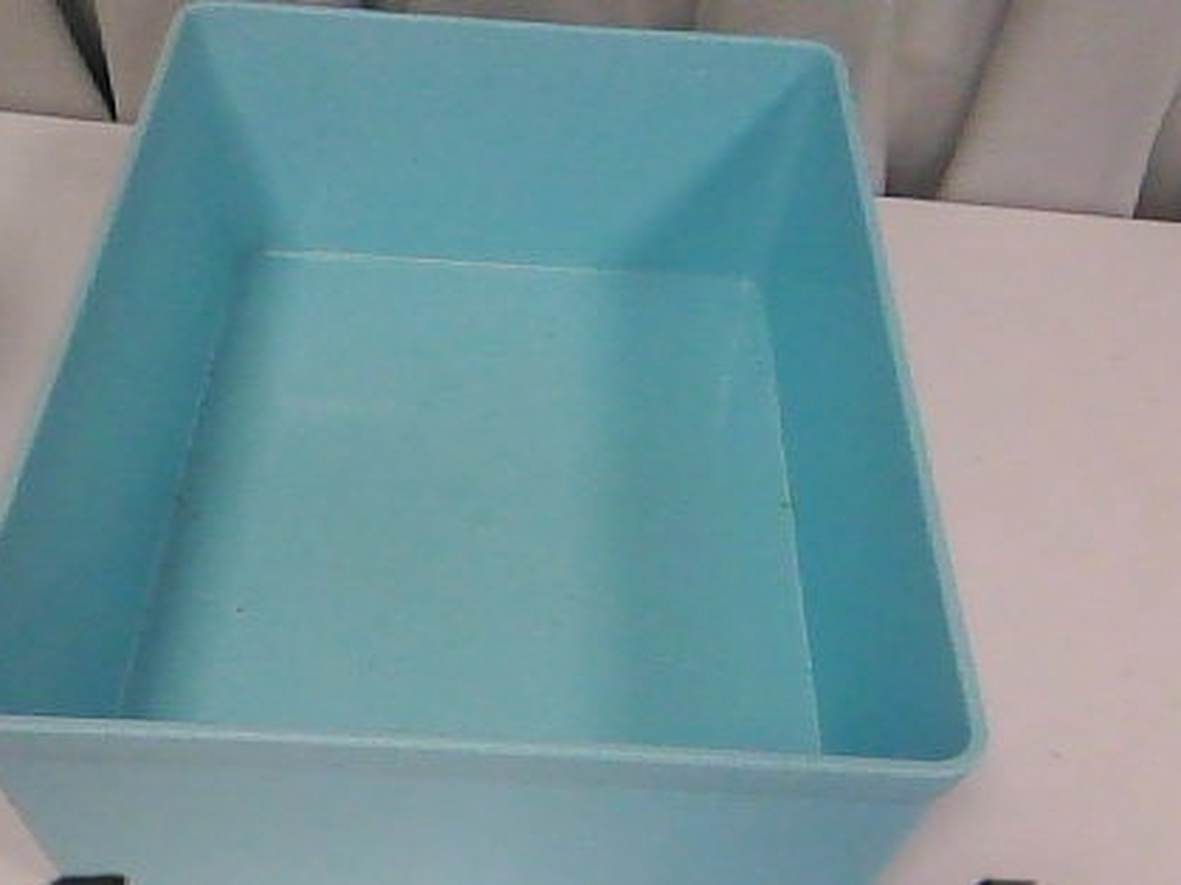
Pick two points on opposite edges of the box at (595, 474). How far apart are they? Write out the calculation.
Actual span ≈ 23.6 cm
Opposite edges: (29, 447), (927, 490)
Span in pixels = sqrt((927 - 29)^2 + (490 - 447)^2) = 899 px
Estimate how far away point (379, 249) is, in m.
0.562
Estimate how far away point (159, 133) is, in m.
0.452
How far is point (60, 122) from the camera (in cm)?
60.6
